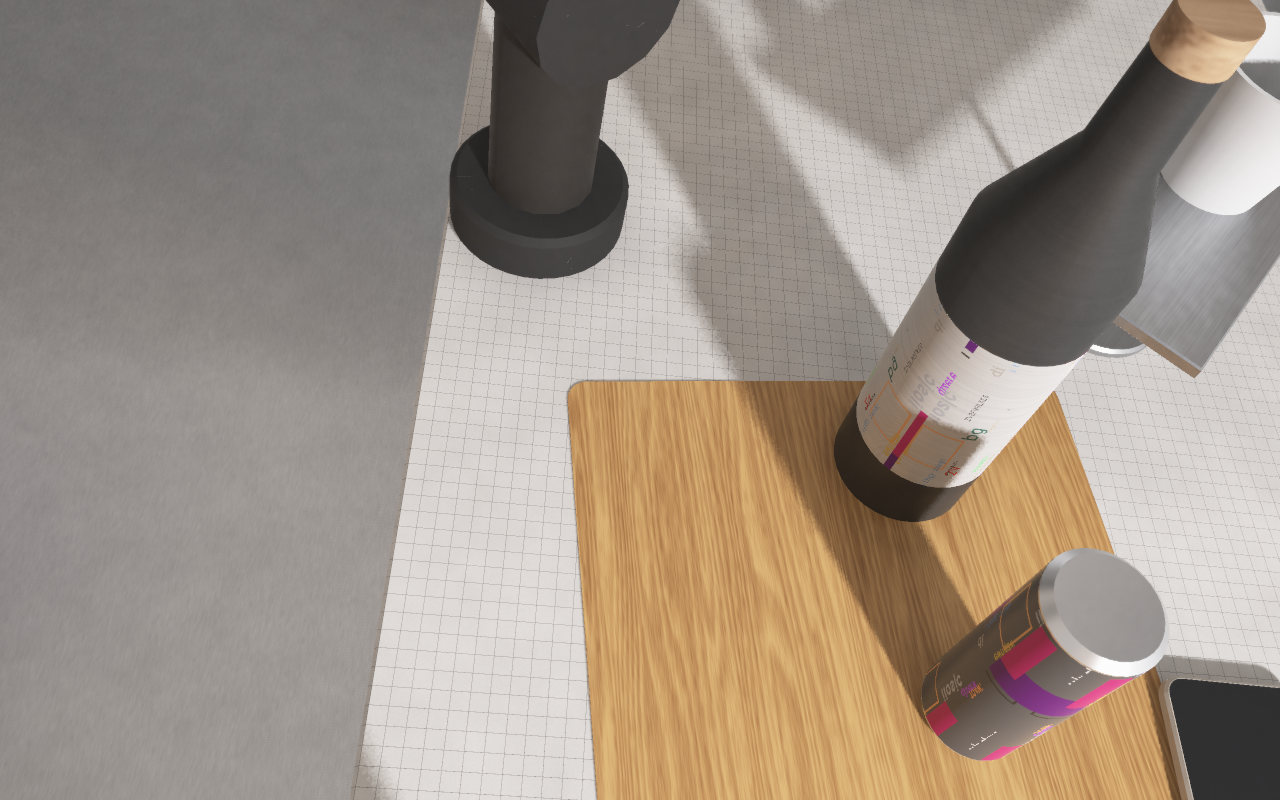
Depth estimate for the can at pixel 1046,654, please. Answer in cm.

41.7 cm

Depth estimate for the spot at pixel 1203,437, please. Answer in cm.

64.2 cm

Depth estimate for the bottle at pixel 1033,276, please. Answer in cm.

42.0 cm

